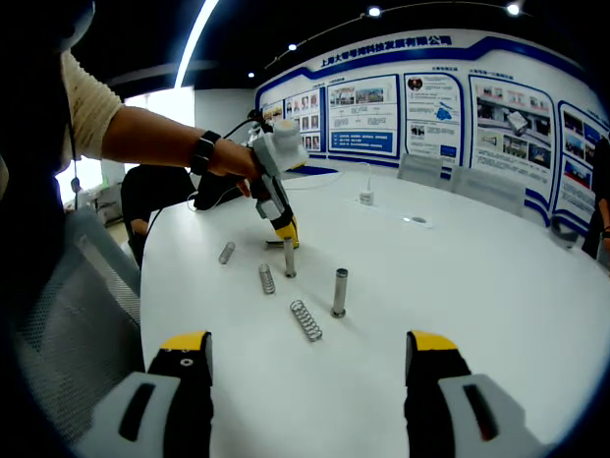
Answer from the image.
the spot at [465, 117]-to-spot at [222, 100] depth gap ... 2513 mm
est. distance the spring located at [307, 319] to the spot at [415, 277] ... 173 mm
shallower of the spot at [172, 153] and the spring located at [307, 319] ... the spring located at [307, 319]
